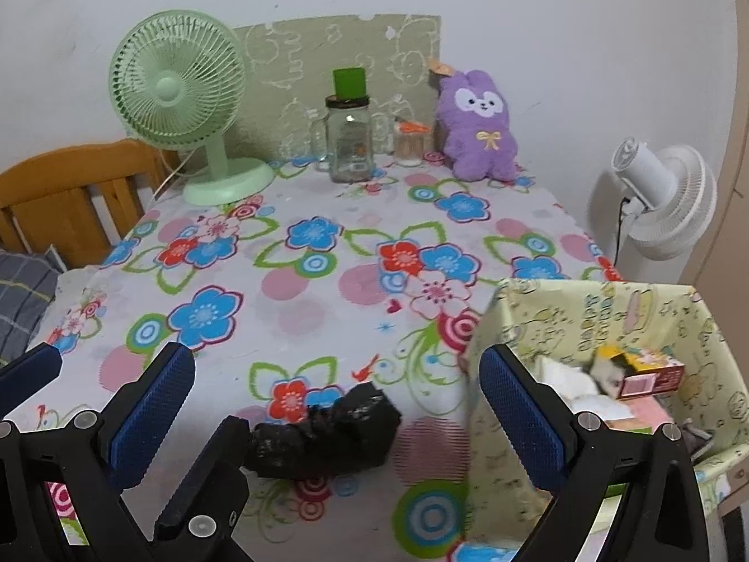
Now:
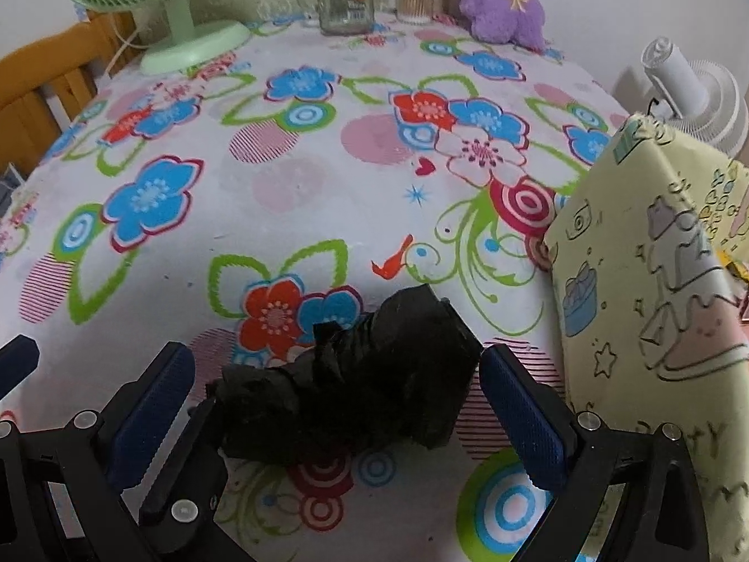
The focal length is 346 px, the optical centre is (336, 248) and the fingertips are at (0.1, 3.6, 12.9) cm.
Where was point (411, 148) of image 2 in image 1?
[386, 292]
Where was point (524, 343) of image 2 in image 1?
[445, 420]
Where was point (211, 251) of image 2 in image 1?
[250, 359]
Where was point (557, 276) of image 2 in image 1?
[469, 378]
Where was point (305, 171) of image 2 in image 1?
[313, 308]
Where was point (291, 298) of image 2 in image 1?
[301, 390]
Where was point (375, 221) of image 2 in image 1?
[355, 345]
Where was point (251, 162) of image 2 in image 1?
[276, 299]
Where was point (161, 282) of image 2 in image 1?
[217, 376]
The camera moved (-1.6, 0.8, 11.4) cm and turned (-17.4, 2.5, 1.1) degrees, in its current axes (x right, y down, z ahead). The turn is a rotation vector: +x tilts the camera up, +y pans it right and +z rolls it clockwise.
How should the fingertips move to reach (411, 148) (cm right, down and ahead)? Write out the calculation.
In image 1: (386, 292)
Lens distortion: small
Without the rotation = (386, 292) rotated by (17.4, -2.5, -1.1) degrees = (371, 185)
Disparity in x = 371 - 411 = -40 px
Pixels from centre = 371 - 336 = 35 px
Depth = (focal length × move right - pixels from centre × move ahead) / disparity = (346 × (-1.6) - 35 × 11.4) / (-40) = (-553.6 - 399) / (-40) = -952.6 / (-40) = 23.8 cm
Right of the camera ≈ 5.4 cm
Down from the camera ≈ -7.2 cm
Offset = (right, down, depth) - fingertips = (5.4, -7.2, 23.8) - (0.1, 3.6, 12.9) = (5.3, -10.8, 10.9) cm
Would closing now pinch that exact spot? no
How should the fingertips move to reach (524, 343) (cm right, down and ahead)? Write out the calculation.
In image 1: (445, 420)
Lens distortion: large, but it mostly cancels out here
Without the rotation = (445, 420) rotated by (17.4, -2.5, -1.1) degrees = (421, 300)
Disparity in x = 421 - 524 = -103 px
Pixels from centre = 421 - 336 = 85 px
Depth = (focal length × move right - pixels from centre × move ahead) / disparity = (346 × (-1.6) - 85 × 11.4) / (-103) = (-553.6 - 969) / (-103) = -1522.6 / (-103) = 14.8 cm
Right of the camera ≈ 9.3 cm
Down from the camera ≈ 4.7 cm
Offset = (right, down, depth) - fingertips = (9.3, 4.7, 14.8) - (0.1, 3.6, 12.9) = (9.2, 1.1, 1.9) cm
Would closing now pinch that exact spot? no
